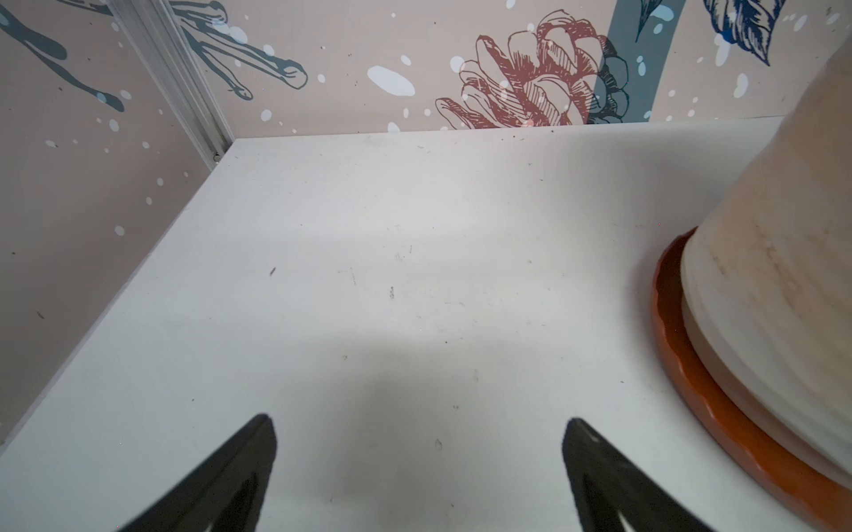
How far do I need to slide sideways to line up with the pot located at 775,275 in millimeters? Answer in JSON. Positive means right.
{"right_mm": 173}
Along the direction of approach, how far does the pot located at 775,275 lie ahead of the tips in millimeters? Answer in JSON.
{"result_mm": 64}
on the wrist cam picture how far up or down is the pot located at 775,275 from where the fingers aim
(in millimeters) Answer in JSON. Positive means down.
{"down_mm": -16}
